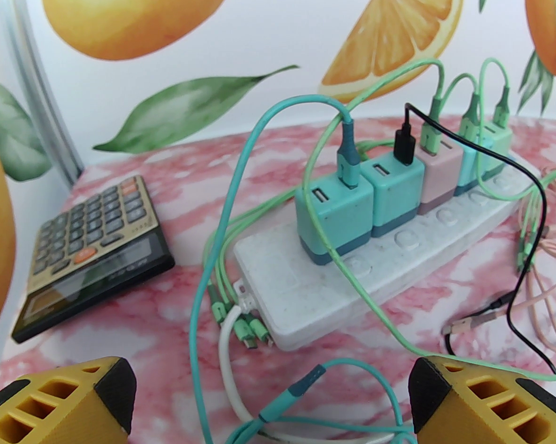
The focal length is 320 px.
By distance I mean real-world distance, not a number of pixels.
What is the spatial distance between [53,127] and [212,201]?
0.301 m

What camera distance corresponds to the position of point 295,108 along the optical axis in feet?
1.341

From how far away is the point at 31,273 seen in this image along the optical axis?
0.222 meters

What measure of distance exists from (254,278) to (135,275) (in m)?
0.076

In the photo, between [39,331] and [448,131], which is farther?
[39,331]

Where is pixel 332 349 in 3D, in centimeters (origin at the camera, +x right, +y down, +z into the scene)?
(3.4, 7.7, 18.1)

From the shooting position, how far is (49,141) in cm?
36.8

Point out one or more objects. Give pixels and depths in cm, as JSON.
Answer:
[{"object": "calculator", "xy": [94, 245], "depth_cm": 23.7}]

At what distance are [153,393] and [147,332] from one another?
0.048m

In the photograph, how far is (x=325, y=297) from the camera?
0.175 m

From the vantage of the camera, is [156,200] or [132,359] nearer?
[132,359]

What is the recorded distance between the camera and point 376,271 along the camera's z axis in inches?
7.20

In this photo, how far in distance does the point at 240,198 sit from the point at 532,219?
0.290 meters

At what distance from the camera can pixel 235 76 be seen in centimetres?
37.7

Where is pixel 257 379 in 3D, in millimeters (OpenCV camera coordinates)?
(-12, 93, 172)

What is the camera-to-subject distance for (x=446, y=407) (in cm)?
6.6

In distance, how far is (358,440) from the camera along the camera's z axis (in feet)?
0.442

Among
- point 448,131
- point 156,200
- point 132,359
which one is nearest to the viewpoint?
point 448,131
